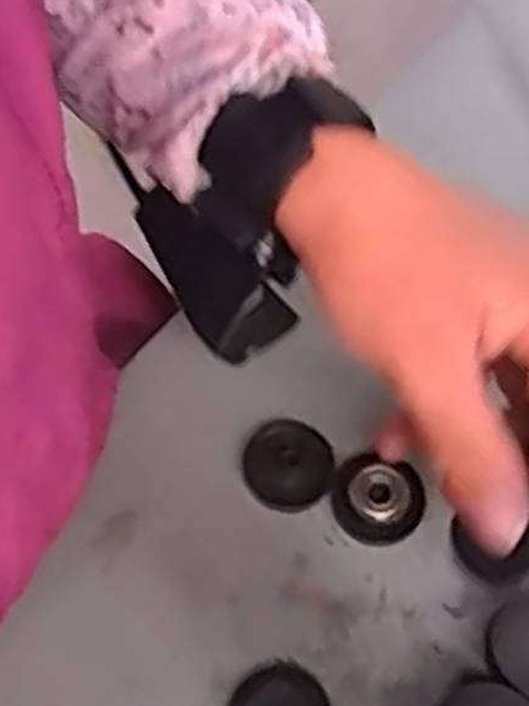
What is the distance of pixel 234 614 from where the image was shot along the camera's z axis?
0.343 m

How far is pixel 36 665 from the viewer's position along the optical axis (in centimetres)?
33.2

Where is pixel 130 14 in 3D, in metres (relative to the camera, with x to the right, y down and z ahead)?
(-0.046, -0.116, 0.327)

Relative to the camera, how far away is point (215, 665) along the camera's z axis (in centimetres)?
33.4

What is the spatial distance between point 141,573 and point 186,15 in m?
0.191

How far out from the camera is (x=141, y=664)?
33.3 centimetres

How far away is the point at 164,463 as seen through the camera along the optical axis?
0.370 m

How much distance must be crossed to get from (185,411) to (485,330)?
132 mm

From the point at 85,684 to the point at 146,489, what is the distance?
0.068 metres

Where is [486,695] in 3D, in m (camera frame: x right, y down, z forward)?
(0.070, 0.106, 0.322)

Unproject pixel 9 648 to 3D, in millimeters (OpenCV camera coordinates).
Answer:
(-82, 94, 334)

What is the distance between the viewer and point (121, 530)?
0.356 metres

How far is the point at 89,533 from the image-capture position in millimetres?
353

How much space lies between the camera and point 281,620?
34.3 centimetres

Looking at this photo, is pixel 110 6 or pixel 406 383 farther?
pixel 110 6

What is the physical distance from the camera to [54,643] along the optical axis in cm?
33.4

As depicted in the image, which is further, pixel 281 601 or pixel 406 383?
pixel 281 601

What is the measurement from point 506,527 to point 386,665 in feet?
0.241

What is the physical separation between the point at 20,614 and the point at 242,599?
0.241 feet

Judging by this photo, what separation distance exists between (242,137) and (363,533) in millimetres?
146
